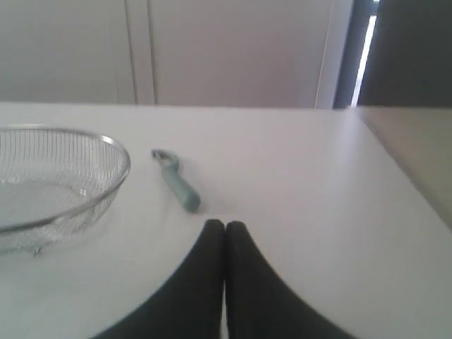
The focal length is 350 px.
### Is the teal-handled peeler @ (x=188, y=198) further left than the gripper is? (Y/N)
Y

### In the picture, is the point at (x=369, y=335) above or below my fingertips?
below

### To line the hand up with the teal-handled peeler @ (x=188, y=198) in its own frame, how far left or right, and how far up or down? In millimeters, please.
41 mm left; 132 mm down

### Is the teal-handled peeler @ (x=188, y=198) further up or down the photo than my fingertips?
up

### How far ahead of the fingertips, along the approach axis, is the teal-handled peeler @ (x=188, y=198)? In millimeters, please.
288 mm

